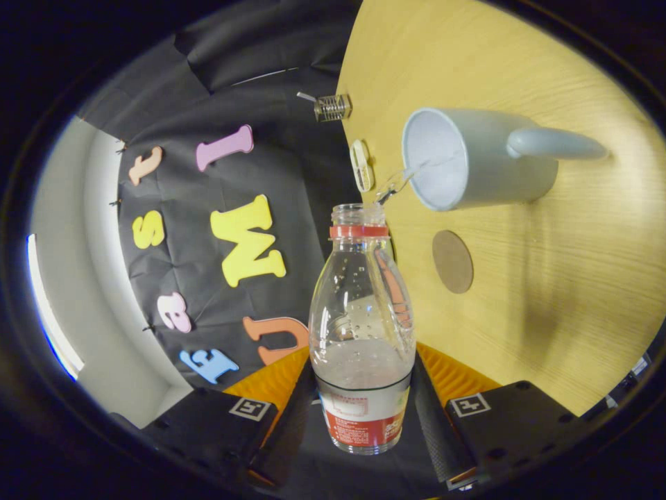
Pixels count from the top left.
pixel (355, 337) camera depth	0.10 meters
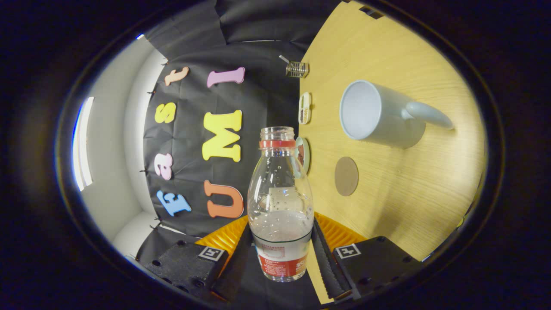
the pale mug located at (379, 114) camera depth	0.09 meters
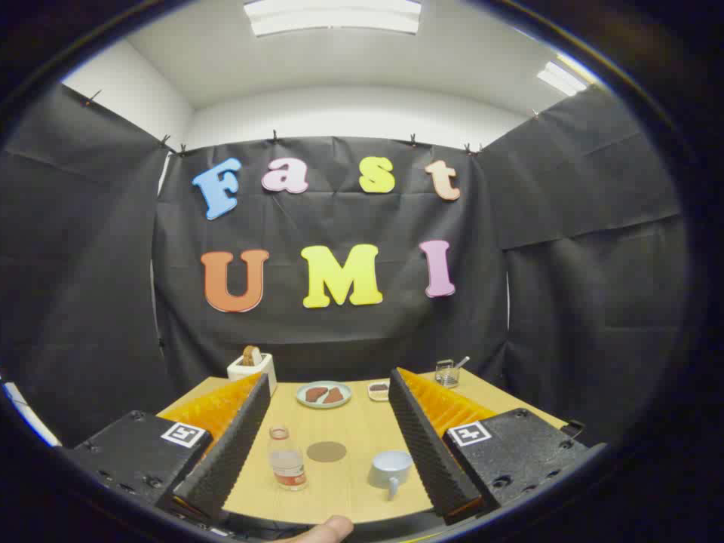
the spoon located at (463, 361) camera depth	0.80 meters
